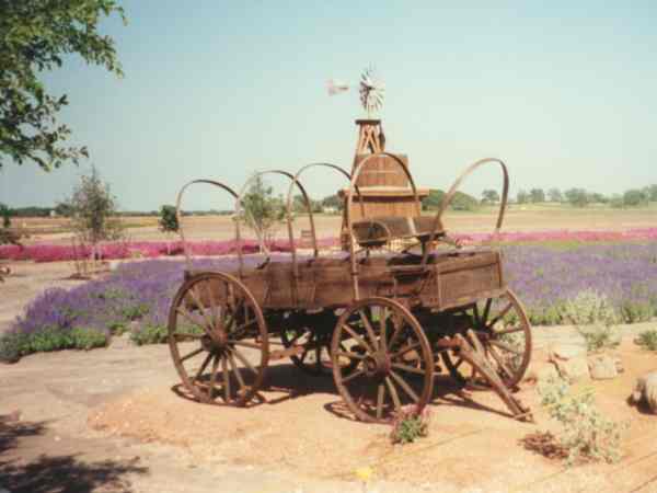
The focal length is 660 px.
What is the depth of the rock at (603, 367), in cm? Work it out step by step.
Opposite edges: (588, 367), (619, 367)
True span: about 34.3 cm
Span in pixels = 619 - 588 = 31 px
Depth = focal length * true span / span in pixels = 660 * 34.3 / 31 = 730.3 cm
